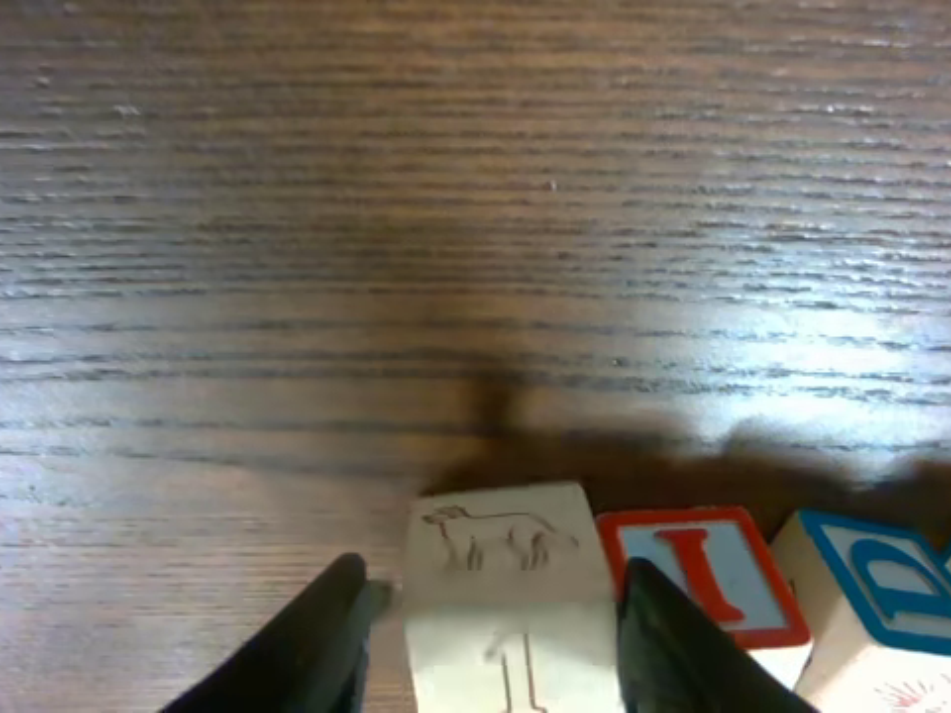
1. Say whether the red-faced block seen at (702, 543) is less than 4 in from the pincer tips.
Yes.
